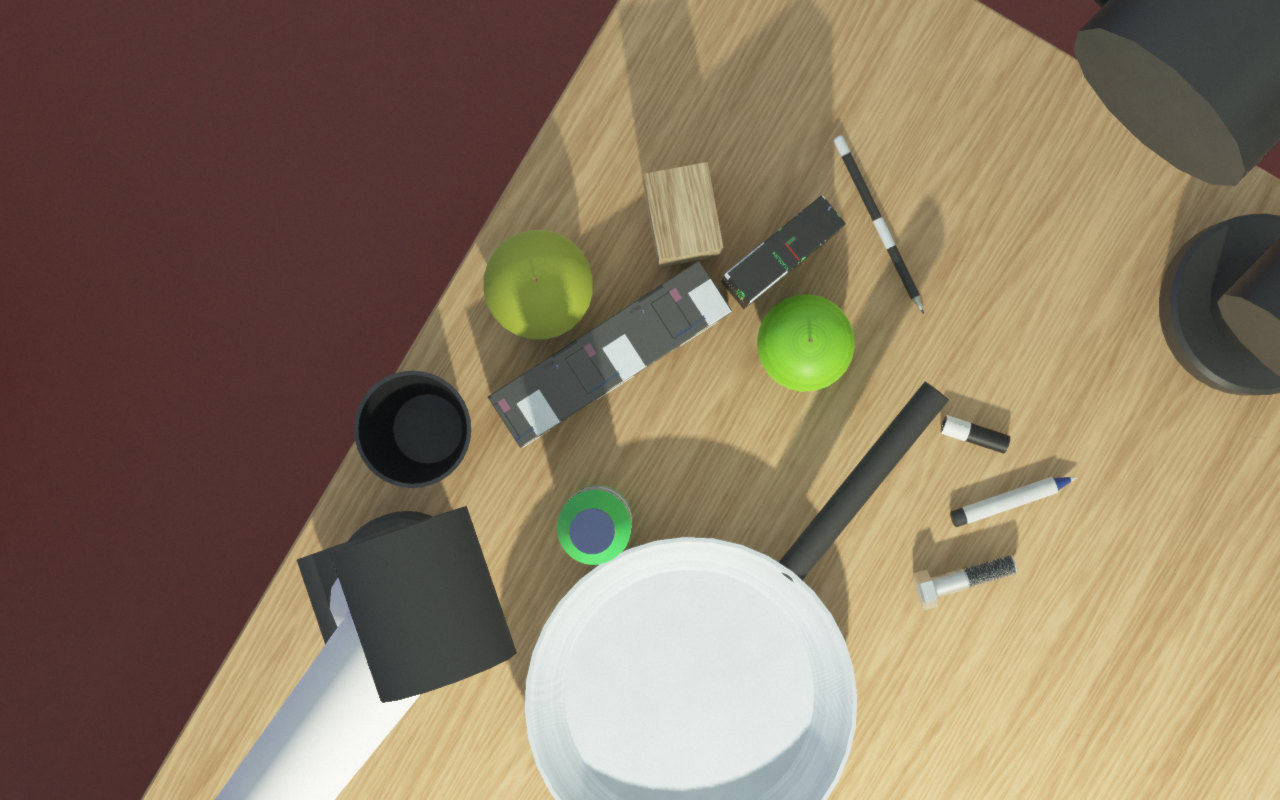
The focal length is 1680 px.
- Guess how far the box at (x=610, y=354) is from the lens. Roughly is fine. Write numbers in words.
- one hundred twenty-two centimetres
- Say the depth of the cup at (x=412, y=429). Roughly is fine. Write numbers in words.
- one hundred twenty-five centimetres
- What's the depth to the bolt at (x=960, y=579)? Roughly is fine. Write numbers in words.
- one hundred twenty-four centimetres
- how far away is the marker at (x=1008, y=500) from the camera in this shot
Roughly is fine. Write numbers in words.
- one hundred twenty-four centimetres
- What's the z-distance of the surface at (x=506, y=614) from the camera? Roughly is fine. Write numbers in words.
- one hundred twenty-six centimetres
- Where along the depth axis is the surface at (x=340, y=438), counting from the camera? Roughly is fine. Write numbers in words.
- one hundred eighty-seven centimetres
